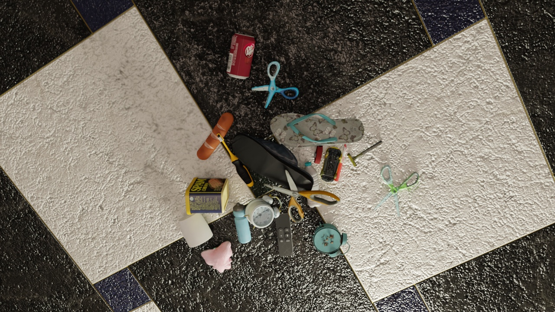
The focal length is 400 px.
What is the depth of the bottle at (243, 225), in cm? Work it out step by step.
Opposite edges: (237, 202), (245, 243)
True span across the line of sight ≈ 13.0 cm
Apparent span = √((245 − 237)² + (243 − 202)²) = 42 px
Distance from the camera = focal length × true span ÷ apparent span = 400 × 13.0 ÷ 42 = 123.8 cm
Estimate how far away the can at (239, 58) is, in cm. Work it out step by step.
Opposite edges: (245, 34), (237, 78)
True span across the line of sight ≈ 12.2 cm
Apparent span = √((245 − 237)² + (78 − 34)²) = 45 px
Distance from the camera = focal length × true span ÷ apparent span = 400 × 12.2 ÷ 45 = 108.4 cm
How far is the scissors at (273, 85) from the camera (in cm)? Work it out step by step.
Opposite edges: (269, 62), (295, 98)
True span across the line of sight ≈ 12.5 cm
Apparent span = √((295 − 269)² + (98 − 62)²) = 44 px
Distance from the camera = focal length × true span ÷ apparent span = 400 × 12.5 ÷ 44 = 113.6 cm
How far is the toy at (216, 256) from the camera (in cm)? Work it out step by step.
Opposite edges: (201, 256), (230, 243)
True span across the line of sight ≈ 10.2 cm
Apparent span = √((230 − 201)² + (256 − 243)²) = 32 px
Distance from the camera = focal length × true span ÷ apparent span = 400 × 10.2 ÷ 32 = 127.5 cm
